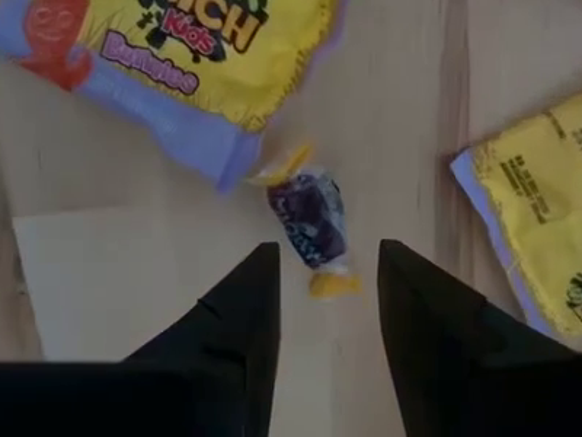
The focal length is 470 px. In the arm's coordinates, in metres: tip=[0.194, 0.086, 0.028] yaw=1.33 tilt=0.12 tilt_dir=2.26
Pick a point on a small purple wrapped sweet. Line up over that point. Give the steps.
Small purple wrapped sweet: pixel (307, 216)
Where the gripper would land: (303, 217)
Error right in the picture ≈ 0.001 m
Error up in the picture ≈ 0.001 m
Picture right, in the arm's axes = (cos(yaw), sin(yaw)) = (cos(1.33), sin(1.33)) = (0.238, 0.971)
Picture up, in the arm's axes = (-sin(yaw), cos(yaw)) = (-0.971, 0.238)
Move = error right · picture right + error up · picture up = 0.001 · (0.238, 0.971) + 0.001 · (-0.971, 0.238) = (-0.001, 0.001) m
New position = tip + move = (0.194, 0.086) + (-0.001, 0.001) = (0.193, 0.087) m
Distance to move = √((-0.001)² + 0.001²) = 0.001 m
Lined up already (within 0.02 m)? 0.001 < 0.02, so yes
